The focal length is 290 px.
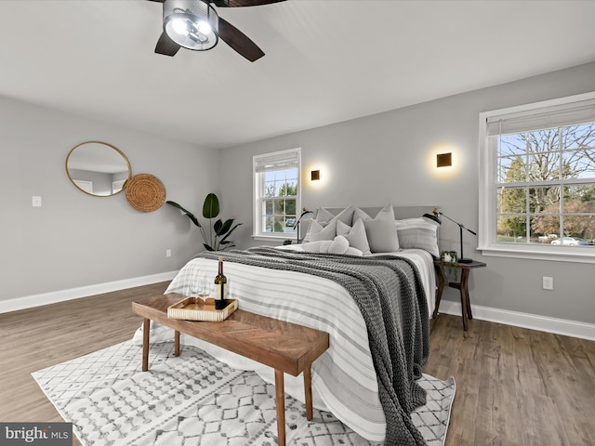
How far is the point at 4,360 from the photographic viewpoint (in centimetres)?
219

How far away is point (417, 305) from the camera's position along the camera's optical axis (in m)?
2.00

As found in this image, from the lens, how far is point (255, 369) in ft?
6.04

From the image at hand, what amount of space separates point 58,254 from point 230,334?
3.58m

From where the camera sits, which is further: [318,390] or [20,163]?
[20,163]

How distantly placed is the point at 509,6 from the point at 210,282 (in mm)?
2752

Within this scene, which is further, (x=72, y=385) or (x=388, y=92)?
(x=388, y=92)

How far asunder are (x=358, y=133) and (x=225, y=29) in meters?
2.45

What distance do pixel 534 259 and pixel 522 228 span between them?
35 centimetres

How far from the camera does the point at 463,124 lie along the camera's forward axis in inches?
123

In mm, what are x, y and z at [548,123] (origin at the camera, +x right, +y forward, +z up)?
(2361, 2730, 942)

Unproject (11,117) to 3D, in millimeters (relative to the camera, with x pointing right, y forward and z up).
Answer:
(-3288, 3332, 1214)

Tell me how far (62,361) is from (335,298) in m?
2.13

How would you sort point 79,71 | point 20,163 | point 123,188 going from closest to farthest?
point 79,71 < point 20,163 < point 123,188

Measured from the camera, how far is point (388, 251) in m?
2.92

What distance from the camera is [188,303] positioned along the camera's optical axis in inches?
72.6

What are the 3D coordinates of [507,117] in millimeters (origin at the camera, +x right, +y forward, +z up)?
(2112, 2918, 1063)

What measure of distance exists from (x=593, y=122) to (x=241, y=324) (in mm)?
3398

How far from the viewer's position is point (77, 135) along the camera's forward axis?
3.86 meters

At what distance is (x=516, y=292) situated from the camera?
2871 mm

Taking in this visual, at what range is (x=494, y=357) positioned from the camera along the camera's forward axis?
2.21 meters

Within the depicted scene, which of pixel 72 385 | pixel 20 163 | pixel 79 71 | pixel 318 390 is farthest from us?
pixel 20 163

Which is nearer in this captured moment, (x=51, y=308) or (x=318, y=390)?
(x=318, y=390)
